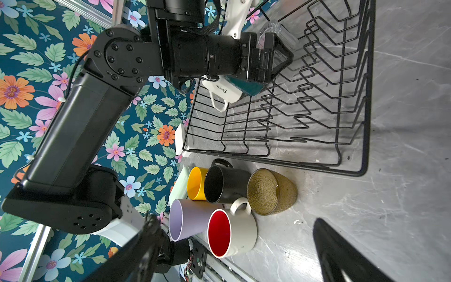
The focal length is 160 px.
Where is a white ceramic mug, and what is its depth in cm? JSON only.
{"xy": [232, 225], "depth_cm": 30.9}
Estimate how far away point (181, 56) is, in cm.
21.2
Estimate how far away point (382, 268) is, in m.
0.20
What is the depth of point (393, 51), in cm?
24.5
